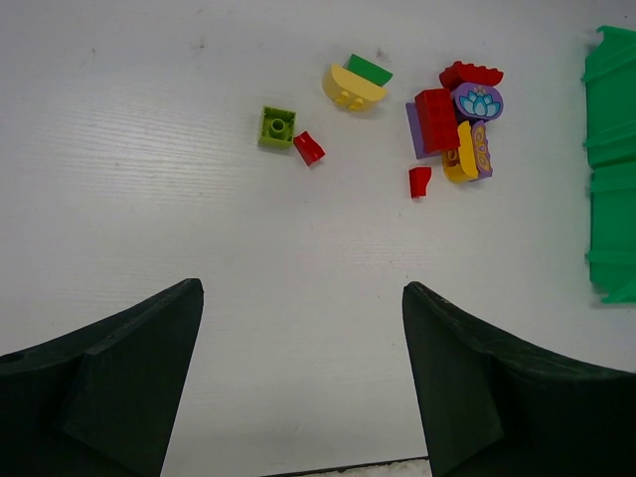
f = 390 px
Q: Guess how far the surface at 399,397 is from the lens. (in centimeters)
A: Roughly 41.0 cm from the viewpoint.
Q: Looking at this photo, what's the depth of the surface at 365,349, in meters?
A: 0.401 m.
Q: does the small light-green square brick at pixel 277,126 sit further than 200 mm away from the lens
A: Yes.
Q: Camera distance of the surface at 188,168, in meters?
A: It's about 0.362 m away.
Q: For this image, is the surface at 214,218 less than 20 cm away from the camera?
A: No.
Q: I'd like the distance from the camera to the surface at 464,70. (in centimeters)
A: Close to 41.8 cm.
